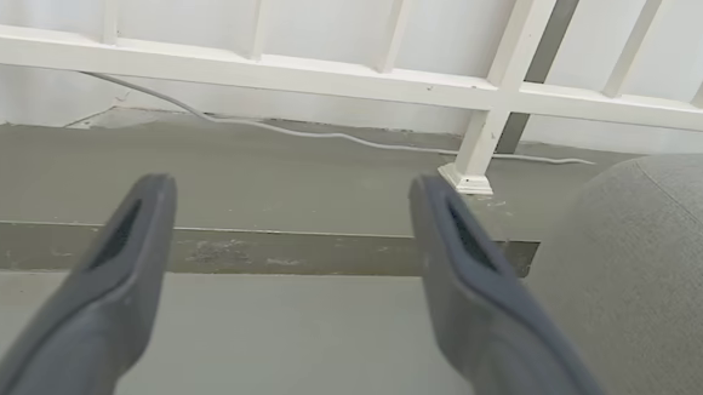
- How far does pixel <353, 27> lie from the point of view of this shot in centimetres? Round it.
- Maybe 107 cm.
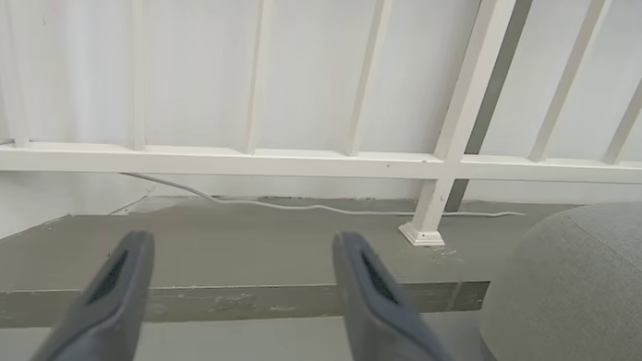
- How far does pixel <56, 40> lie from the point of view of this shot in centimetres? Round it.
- Maybe 72 cm.
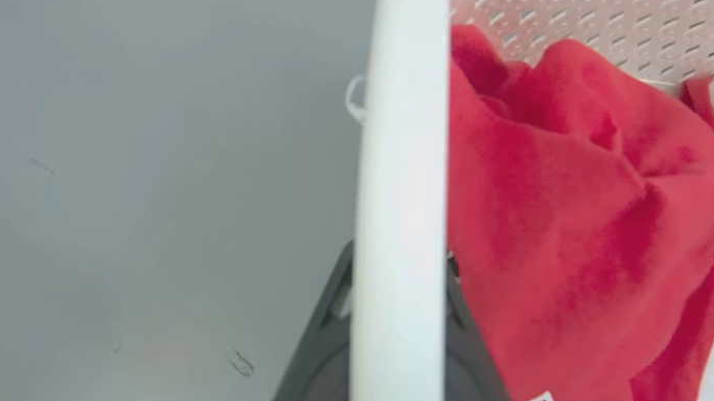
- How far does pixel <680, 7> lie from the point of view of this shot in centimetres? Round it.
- Maybe 19 cm.
